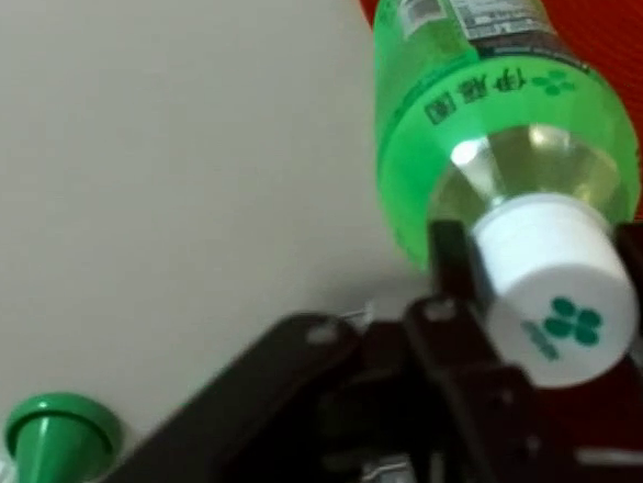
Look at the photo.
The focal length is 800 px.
> What is the distance between the camera and the white cap? No need to be exact.
~155 mm.
> Exceeds 52 mm in width: the white cap?
No.
> Estimate the camera's range to the bottle at <502, 124>. No need to be exact.
~187 mm.
